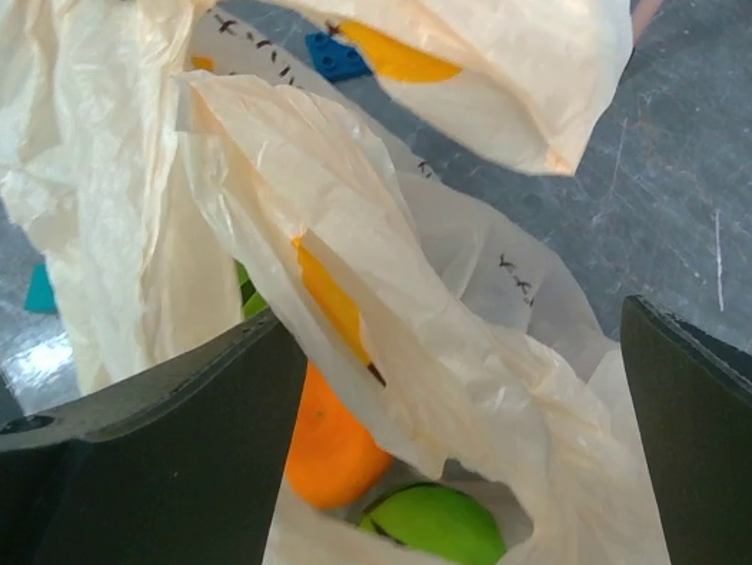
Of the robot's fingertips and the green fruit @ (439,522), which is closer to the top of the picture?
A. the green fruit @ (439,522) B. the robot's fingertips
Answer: B
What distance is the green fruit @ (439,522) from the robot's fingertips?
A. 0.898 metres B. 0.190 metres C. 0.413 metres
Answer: B
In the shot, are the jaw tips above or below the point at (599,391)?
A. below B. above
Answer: B
